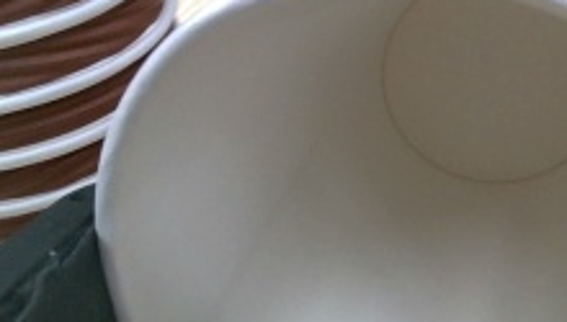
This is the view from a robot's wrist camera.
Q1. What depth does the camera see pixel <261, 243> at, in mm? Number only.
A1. 84

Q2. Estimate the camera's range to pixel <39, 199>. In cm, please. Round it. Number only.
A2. 14

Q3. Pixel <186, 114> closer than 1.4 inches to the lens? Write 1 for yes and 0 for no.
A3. 0

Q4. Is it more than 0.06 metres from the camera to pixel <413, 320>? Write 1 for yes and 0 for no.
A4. 1

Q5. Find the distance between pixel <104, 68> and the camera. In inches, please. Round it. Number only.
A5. 5

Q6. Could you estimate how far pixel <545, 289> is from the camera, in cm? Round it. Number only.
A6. 8

